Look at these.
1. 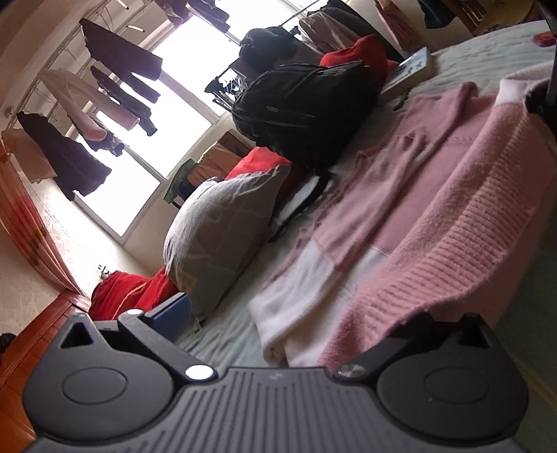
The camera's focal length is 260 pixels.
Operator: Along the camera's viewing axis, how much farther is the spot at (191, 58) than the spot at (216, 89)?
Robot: 0.48m.
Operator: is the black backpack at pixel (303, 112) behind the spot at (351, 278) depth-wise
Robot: Yes.
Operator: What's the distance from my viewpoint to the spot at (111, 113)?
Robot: 1.44m.
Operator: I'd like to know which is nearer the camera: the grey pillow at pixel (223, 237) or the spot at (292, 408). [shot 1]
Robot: The spot at (292, 408).
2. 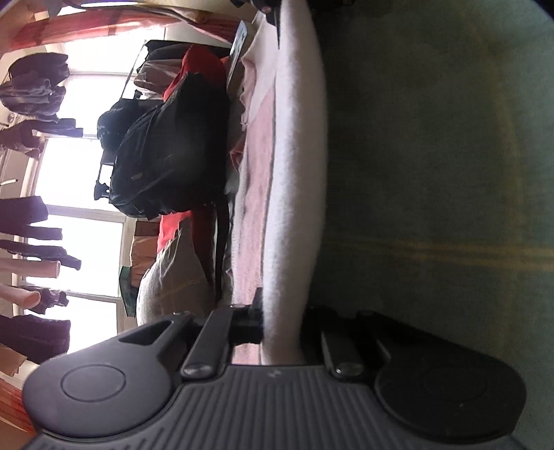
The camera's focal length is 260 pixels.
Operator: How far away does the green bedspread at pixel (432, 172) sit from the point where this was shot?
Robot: 0.09m.
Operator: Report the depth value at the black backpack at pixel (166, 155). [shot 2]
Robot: 0.48m.
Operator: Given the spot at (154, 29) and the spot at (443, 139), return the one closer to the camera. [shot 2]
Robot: The spot at (443, 139).
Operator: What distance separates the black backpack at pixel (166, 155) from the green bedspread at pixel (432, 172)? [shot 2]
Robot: 0.51m.
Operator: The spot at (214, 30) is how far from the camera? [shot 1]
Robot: 2.06m.
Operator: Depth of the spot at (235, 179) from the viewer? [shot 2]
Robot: 0.46m.
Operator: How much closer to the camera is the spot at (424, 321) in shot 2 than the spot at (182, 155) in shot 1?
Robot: 2.27m.
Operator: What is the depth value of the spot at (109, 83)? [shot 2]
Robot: 2.08m.
